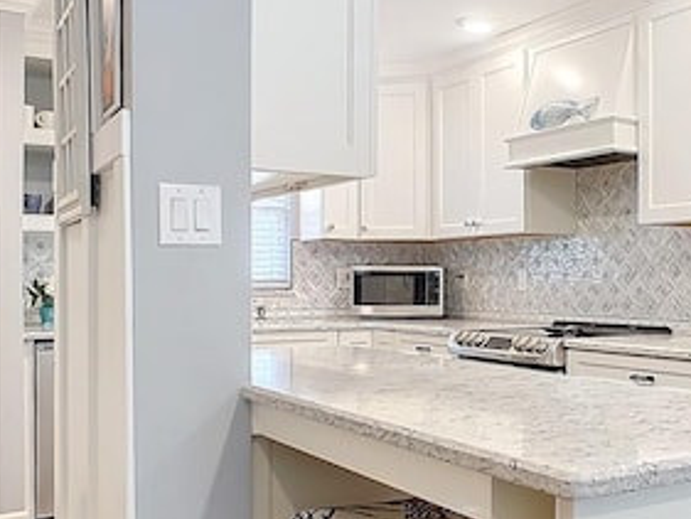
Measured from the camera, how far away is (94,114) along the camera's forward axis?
7.15 feet

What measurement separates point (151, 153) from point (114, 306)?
331 mm

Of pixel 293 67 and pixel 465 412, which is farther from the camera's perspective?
pixel 293 67

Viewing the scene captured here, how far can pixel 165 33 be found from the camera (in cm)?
192

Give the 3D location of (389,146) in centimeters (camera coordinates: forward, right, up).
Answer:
(529, 26, 64)

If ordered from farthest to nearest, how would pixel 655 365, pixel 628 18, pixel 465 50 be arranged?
pixel 465 50 → pixel 628 18 → pixel 655 365

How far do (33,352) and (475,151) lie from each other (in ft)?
7.59

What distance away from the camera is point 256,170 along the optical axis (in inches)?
84.1

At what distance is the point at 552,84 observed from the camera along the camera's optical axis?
427 centimetres

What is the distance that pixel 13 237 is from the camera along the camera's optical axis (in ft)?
13.9

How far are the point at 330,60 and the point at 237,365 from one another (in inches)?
28.1

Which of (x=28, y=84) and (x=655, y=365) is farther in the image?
(x=28, y=84)

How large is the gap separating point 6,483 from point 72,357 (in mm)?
1874

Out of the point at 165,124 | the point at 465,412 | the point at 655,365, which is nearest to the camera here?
the point at 465,412

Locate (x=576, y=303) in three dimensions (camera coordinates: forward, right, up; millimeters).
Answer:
(4574, 1160, -221)

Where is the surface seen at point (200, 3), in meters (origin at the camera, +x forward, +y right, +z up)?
(1.95, -0.28, 0.52)

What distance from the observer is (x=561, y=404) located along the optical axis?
5.32ft

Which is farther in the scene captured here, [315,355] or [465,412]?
[315,355]

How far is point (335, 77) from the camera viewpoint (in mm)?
2157

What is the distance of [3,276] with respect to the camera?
166 inches

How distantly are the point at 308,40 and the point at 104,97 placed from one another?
0.45m

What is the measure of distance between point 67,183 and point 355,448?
126cm

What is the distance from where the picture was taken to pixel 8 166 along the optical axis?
13.9 ft
